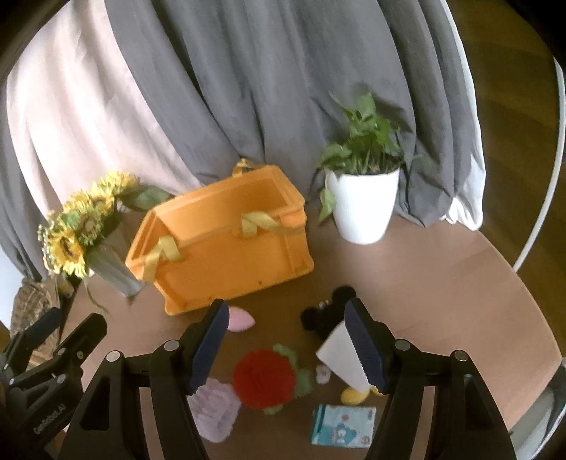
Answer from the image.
- depth to the empty orange plastic crate located at (227, 254): 31.1 cm
- 3D dist pixel (448, 158) to pixel (472, 222): 19.0 cm
- pixel (205, 92) camera range: 32.0 cm
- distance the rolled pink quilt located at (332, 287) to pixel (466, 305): No rolled pink quilt in this image
